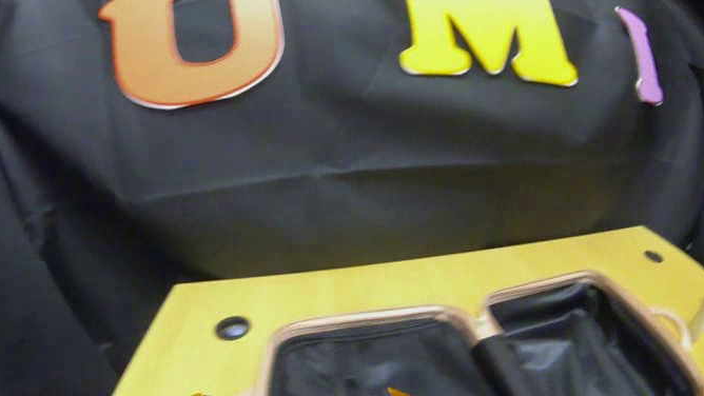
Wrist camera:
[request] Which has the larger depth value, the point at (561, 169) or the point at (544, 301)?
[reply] point at (561, 169)
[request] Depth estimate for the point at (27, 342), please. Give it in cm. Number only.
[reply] 29.4
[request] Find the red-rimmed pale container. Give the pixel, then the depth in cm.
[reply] Red-rimmed pale container not found.
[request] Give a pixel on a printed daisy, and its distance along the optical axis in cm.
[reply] No printed daisy in view.
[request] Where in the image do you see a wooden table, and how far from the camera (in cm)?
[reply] (574, 258), 54.4 cm
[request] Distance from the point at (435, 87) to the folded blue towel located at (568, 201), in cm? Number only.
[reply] Not in frame.
